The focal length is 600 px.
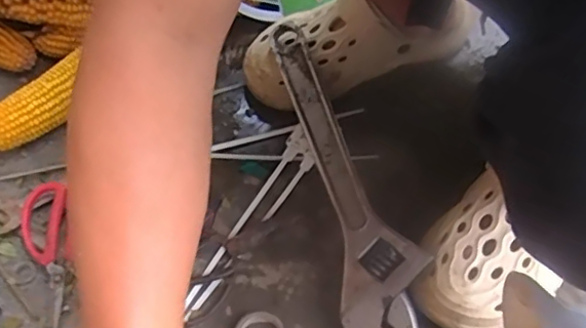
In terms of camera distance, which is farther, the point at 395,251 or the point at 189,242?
the point at 395,251

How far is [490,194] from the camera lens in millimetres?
557

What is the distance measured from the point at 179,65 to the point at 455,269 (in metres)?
0.32

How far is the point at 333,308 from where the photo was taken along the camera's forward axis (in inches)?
22.35

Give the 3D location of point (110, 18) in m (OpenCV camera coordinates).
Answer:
(-0.099, -0.079, 0.321)

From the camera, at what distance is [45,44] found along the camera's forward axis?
683 mm

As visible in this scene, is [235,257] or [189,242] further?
[235,257]

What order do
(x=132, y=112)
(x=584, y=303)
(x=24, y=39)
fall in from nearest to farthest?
1. (x=132, y=112)
2. (x=584, y=303)
3. (x=24, y=39)

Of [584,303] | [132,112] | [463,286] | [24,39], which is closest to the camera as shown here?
[132,112]

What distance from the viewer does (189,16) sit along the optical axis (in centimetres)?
33.1

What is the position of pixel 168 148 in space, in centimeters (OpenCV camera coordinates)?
(-7.1, -0.9, 34.1)

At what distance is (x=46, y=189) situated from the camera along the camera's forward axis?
605mm

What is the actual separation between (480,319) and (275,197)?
0.23 m

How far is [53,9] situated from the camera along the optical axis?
2.134 feet

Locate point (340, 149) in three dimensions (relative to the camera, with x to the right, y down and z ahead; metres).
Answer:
(0.047, -0.015, 0.590)

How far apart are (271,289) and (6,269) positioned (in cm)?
25.8

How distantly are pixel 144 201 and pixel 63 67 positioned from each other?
37.2 cm

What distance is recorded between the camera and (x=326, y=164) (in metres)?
0.59

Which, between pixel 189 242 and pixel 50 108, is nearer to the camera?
pixel 189 242

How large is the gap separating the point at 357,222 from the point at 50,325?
301mm

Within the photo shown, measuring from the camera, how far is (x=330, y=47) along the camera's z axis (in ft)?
2.16

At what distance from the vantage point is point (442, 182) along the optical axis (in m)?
0.63

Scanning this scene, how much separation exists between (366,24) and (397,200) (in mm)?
192
